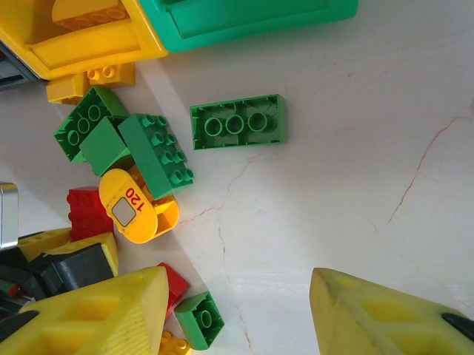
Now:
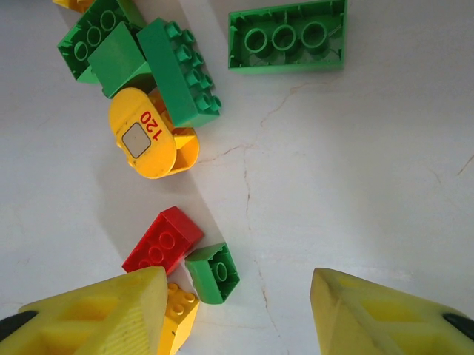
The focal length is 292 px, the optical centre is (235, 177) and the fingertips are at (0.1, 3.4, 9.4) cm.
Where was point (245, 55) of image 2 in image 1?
[206, 138]
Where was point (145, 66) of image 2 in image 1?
[126, 151]
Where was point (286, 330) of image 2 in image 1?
out of view
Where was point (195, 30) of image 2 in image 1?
[167, 115]
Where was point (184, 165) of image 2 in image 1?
[167, 226]
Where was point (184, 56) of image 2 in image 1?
[156, 141]
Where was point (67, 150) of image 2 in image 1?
[65, 218]
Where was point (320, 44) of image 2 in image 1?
[263, 128]
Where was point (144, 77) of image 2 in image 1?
[126, 158]
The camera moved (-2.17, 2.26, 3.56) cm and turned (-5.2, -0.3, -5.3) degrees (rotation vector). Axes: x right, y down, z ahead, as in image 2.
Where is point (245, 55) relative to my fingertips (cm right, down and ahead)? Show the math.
In image 1: (206, 138)
Lens distortion: small
With the camera's turn undone = (206, 138) rotated by (5.2, 0.3, 5.3) degrees = (212, 108)
Shift in y = 108 − 55 = 53 px
Pixels from centre = 108 − 177 = -69 px
Depth = (focal length × move down − pixels from centre × move ahead) / shift = (292 × 2.26 − (-69) × 3.56) / 53 = (659.92 − (-245.64)) / 53 = 905.56 / 53 = 17.1 cm
Right of the camera = (x − centre x) × depth / focal length = (245 − 235) × 17.1 / 292 = 0.6 cm
Down from the camera = (y − centre y) × depth / focal length = (55 − 177) × 17.1 / 292 = -7.1 cm
From the fingertips = (right, down, depth) − fingertips = (0.6, -7.1, 17.1) − (0.1, 3.4, 9.4) = (0.5, -10.5, 7.7) cm
Between the fingers? no
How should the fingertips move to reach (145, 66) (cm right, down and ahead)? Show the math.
In image 1: (126, 151)
Lens distortion: small
With the camera's turn undone = (126, 151) rotated by (5.2, 0.3, 5.3) degrees = (130, 114)
Shift in y = 114 − 66 = 48 px
Pixels from centre = 114 − 177 = -63 px
Depth = (focal length × move down − pixels from centre × move ahead) / shift = (292 × 2.26 − (-63) × 3.56) / 48 = (659.92 − (-224.28)) / 48 = 884.2 / 48 = 18.4 cm
Right of the camera = (x − centre x) × depth / focal length = (145 − 235) × 18.4 / 292 = -5.7 cm
Down from the camera = (y − centre y) × depth / focal length = (66 − 177) × 18.4 / 292 = -7.0 cm
From the fingertips = (right, down, depth) − fingertips = (-5.7, -7.0, 18.4) − (0.1, 3.4, 9.4) = (-5.8, -10.4, 9.0) cm
Between the fingers? no
